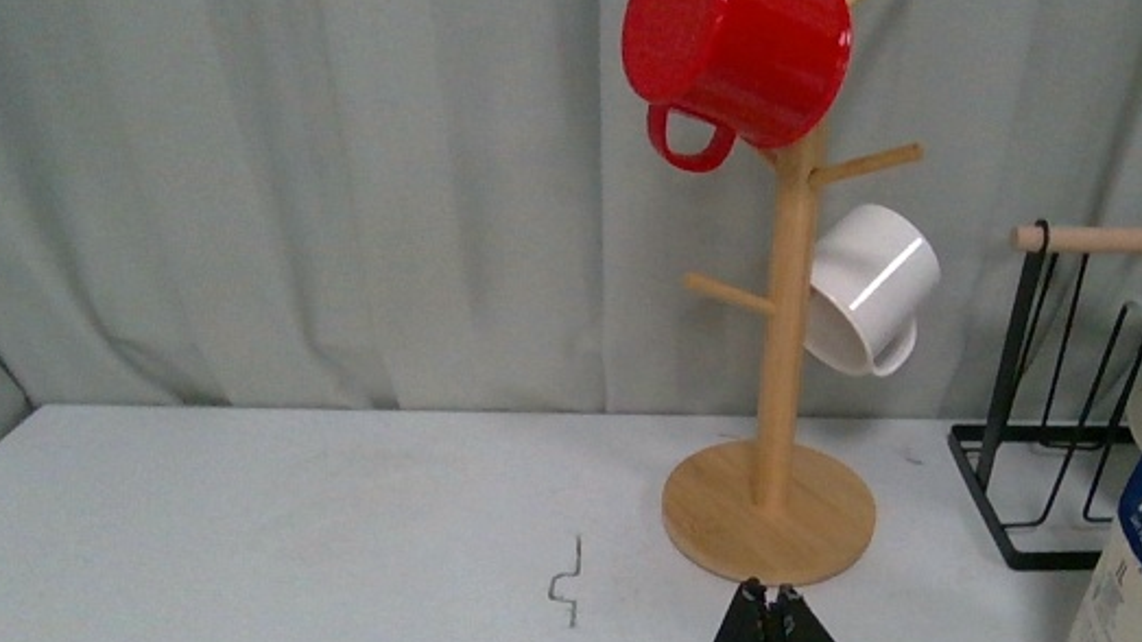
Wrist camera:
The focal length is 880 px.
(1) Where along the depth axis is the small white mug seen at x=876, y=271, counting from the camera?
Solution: 44.9 cm
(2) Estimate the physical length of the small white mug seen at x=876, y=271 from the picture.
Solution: 9.1 cm
